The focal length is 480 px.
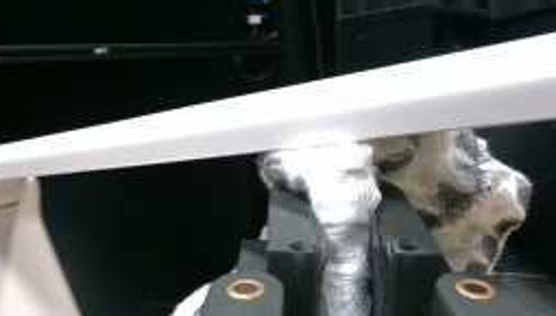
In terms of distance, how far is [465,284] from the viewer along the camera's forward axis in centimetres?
7.0

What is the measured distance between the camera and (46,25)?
118.1 cm

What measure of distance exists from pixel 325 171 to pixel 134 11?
4.562 feet

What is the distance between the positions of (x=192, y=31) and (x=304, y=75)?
0.439 m

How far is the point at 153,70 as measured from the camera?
4.616 feet

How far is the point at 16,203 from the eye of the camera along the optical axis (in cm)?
21.3

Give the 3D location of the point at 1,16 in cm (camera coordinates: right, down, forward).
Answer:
(-62.9, -32.1, 110.5)

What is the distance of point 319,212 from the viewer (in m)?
0.087

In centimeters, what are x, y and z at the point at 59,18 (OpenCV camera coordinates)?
(-53.8, -34.4, 120.1)

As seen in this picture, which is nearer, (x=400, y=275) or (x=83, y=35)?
(x=400, y=275)

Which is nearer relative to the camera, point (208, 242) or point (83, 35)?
point (83, 35)

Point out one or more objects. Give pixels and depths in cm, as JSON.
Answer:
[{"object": "bunched white cloth", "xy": [341, 216], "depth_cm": 8.6}]

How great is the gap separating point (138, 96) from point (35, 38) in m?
0.303

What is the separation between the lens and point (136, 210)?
140.2 centimetres

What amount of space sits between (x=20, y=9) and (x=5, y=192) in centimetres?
110.4

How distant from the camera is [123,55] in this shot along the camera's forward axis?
1302mm

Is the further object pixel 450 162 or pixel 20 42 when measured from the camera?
pixel 20 42

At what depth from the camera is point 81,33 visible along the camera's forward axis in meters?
1.243
